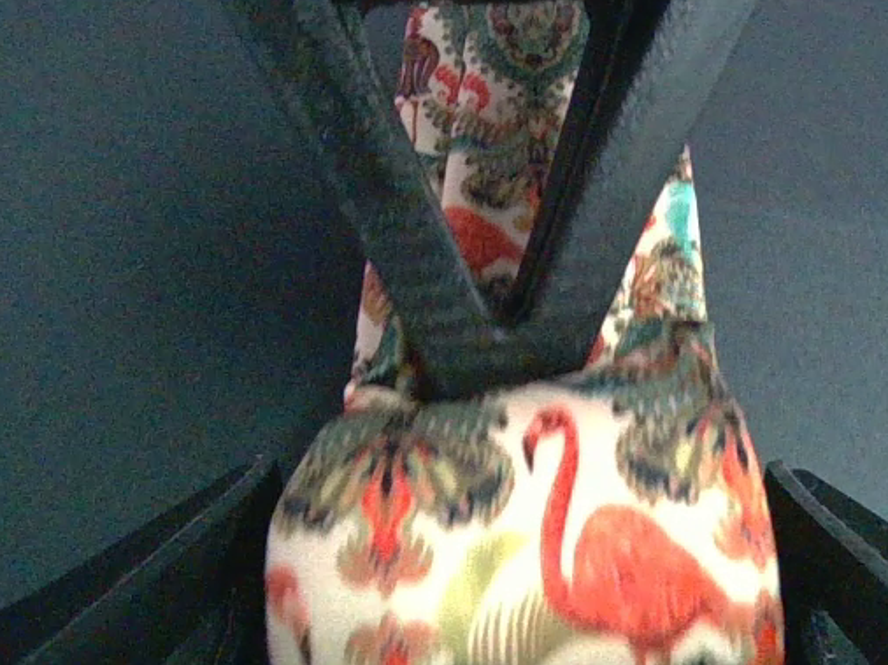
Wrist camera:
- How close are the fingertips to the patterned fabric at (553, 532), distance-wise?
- 1.0in
